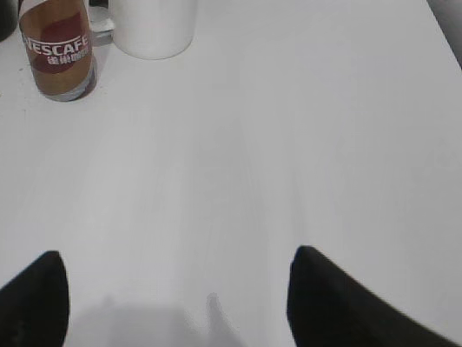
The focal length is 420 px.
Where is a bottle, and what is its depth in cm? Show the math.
Pixel: (54, 25)
Endpoints: (27, 52), (91, 44)
Size in pixels = √((91 - 27)² + (52 - 44)²) = 64 px
Physical size ≈ 5.2 cm
Distance = focal length × physical size / size in pixels = 420 × 5.2 / 64 = 34.1 cm
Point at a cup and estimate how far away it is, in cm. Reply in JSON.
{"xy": [150, 30], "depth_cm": 39.7}
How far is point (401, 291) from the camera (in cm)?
29.4
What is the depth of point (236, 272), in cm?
29.5
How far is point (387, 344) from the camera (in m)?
0.074
